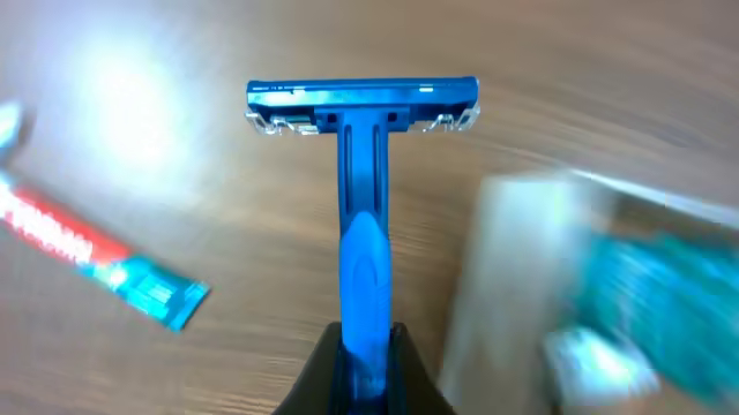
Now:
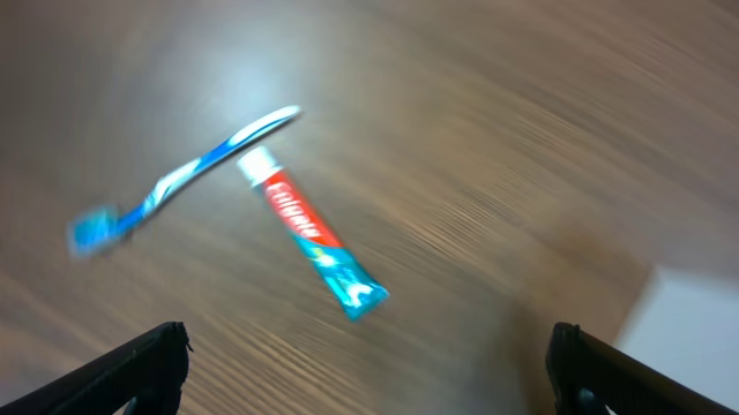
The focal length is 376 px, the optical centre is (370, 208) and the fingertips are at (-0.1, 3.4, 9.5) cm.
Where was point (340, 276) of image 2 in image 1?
[143, 288]
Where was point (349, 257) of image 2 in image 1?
[146, 265]
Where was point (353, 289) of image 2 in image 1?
[162, 298]
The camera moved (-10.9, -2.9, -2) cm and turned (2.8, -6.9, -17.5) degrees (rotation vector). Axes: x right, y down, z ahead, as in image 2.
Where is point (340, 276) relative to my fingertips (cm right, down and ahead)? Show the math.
Same point in image 1: (143, 288)
Lens distortion: small
Corrected for the turn = (143, 288) rotated by (-2.8, 6.9, 17.5) degrees = (184, 240)
Disparity in x = 184 - 340 = -156 px
Pixels from centre = 184 - 370 = -186 px
Depth = (focal length * move right - pixels from centre * move ahead) / disparity = (376 * (-10.9) - (-186) * (-2)) / (-156) = (-4098.4 - 372) / (-156) = -4470.4 / (-156) = 28.7 cm
Right of the camera = (x - centre x) * depth / focal length = (340 - 370) * 28.7 / 376 = -2.3 cm
Down from the camera = (y - centre y) * depth / focal length = (276 - 208) * 28.7 / 376 = 5.2 cm
From the fingertips = (right, down, depth) - fingertips = (-2.3, 5.2, 28.7) - (-0.1, 3.4, 9.5) = (-2.2, 1.8, 19.2) cm
Between the fingers? no
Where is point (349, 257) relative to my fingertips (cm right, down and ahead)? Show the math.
Same point in image 1: (146, 265)
Lens distortion: small
Corrected for the turn = (146, 265) rotated by (-2.8, 6.9, 17.5) degrees = (193, 220)
Disparity in x = 193 - 349 = -156 px
Pixels from centre = 193 - 370 = -177 px
Depth = (focal length * move right - pixels from centre * move ahead) / disparity = (376 * (-10.9) - (-177) * (-2)) / (-156) = (-4098.4 - 354) / (-156) = -4452.4 / (-156) = 28.5 cm
Right of the camera = (x - centre x) * depth / focal length = (349 - 370) * 28.5 / 376 = -1.6 cm
Down from the camera = (y - centre y) * depth / focal length = (257 - 208) * 28.5 / 376 = 3.7 cm
From the fingertips = (right, down, depth) - fingertips = (-1.6, 3.7, 28.5) - (-0.1, 3.4, 9.5) = (-1.5, 0.3, 19.0) cm
Between the fingers? no
